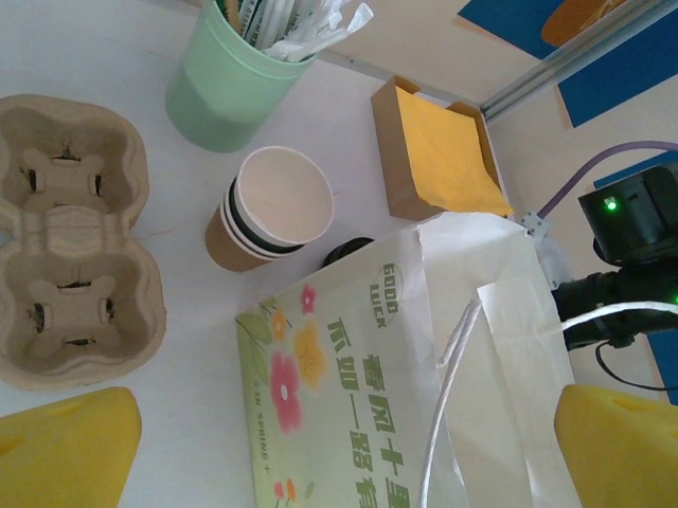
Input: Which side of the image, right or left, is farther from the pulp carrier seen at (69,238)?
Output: right
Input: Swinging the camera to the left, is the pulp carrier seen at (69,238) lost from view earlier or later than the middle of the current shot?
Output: later
